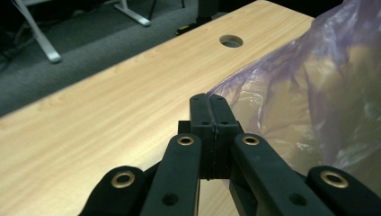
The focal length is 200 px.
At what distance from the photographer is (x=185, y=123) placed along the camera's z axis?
99 millimetres

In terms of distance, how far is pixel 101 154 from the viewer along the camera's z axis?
0.232 m

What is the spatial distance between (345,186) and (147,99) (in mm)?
264

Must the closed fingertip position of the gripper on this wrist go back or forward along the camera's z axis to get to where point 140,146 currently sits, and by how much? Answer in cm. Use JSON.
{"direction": "forward", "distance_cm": 12.9}

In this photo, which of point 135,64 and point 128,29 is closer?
point 135,64

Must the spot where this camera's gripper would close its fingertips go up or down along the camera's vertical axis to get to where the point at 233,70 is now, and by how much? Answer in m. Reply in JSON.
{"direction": "up", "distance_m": 0.074}

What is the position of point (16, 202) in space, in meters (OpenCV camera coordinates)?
(-0.176, 0.096, 0.196)

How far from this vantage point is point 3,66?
1.286 meters

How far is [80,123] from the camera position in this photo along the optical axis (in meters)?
0.261

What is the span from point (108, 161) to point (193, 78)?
18.4cm

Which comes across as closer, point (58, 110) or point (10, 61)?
point (58, 110)

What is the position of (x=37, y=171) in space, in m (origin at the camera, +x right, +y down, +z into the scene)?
(-0.172, 0.071, 0.217)

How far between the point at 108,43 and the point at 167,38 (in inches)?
18.42

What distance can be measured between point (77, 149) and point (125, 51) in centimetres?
136.4

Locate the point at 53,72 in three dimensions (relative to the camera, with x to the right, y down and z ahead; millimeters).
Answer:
(-904, -235, 1276)

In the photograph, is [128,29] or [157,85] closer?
[157,85]

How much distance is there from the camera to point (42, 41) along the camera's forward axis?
56.39 inches

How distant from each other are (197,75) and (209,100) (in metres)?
0.224

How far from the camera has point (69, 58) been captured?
4.504 feet

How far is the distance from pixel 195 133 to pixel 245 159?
0.99 inches

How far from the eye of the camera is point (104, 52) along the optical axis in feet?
4.719

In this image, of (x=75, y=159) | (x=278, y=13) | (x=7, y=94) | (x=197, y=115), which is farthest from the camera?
(x=7, y=94)

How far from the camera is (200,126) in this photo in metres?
0.084

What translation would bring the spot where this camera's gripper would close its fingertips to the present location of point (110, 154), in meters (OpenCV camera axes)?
(-0.106, 0.048, 0.120)

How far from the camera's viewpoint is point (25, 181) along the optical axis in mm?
210

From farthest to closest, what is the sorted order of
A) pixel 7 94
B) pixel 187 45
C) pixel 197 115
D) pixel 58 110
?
pixel 7 94 > pixel 187 45 > pixel 58 110 > pixel 197 115

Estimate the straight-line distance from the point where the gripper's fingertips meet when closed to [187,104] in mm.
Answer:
178
